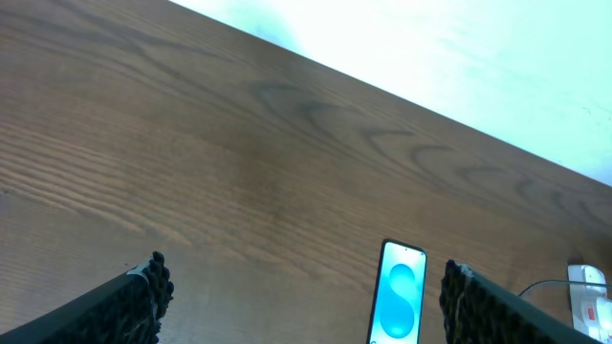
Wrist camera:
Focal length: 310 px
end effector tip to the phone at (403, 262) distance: 16.3in
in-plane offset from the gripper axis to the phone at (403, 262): right: 5.6in, then down: 10.1in
